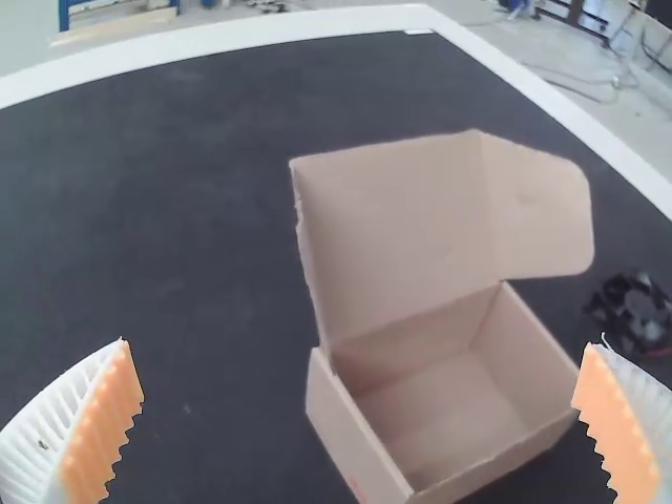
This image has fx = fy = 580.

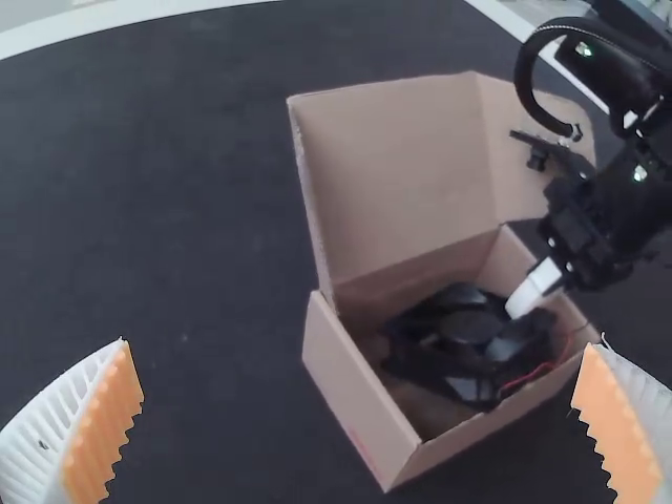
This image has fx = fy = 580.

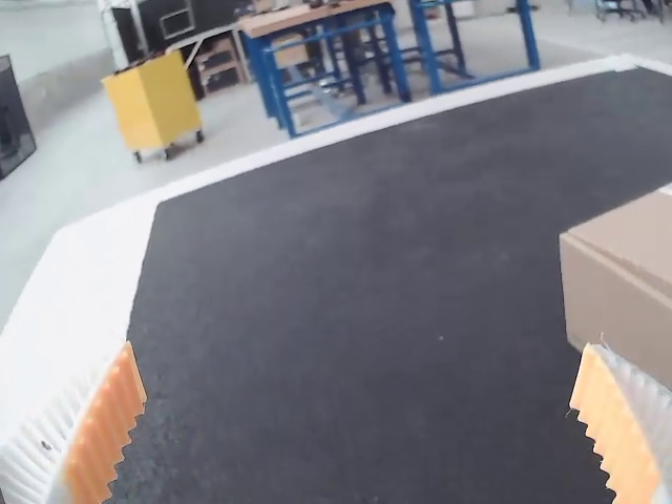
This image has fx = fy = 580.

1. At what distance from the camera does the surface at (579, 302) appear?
36.8 cm
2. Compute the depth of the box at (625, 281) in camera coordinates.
29.7 cm
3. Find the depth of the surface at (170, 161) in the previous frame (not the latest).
57.8 cm
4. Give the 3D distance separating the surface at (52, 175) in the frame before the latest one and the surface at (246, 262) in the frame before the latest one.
25.3 cm
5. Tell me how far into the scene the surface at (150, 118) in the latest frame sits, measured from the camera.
399.5 cm
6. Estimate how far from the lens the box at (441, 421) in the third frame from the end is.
46.3 cm
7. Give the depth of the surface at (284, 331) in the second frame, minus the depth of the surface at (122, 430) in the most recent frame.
35.2 cm
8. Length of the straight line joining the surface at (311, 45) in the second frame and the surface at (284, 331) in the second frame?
50.8 cm
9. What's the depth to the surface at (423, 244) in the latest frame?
58.0 cm
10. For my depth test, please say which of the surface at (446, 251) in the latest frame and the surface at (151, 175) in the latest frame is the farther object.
the surface at (151, 175) in the latest frame
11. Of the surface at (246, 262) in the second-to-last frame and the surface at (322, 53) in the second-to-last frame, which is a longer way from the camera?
the surface at (322, 53) in the second-to-last frame
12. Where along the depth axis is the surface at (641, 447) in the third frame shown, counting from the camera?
9.0 cm
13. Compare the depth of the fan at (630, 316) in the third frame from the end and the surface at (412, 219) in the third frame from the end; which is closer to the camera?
the surface at (412, 219) in the third frame from the end
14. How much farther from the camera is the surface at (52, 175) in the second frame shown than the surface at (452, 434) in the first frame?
8.2 cm
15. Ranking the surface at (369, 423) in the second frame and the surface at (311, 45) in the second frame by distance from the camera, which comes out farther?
the surface at (311, 45) in the second frame
